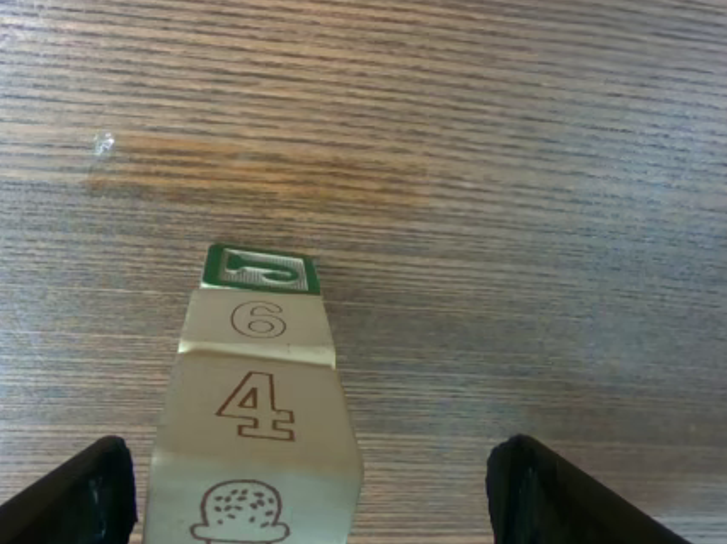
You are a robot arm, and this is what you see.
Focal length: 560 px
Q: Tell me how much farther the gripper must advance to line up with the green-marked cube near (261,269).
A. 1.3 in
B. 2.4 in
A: B.
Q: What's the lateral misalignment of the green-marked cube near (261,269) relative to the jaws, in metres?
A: Left by 0.016 m.
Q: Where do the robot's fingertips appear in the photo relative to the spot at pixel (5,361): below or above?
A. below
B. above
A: A.
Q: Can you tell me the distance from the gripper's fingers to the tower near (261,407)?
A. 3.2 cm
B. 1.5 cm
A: B.
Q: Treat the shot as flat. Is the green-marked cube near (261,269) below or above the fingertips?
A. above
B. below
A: A.
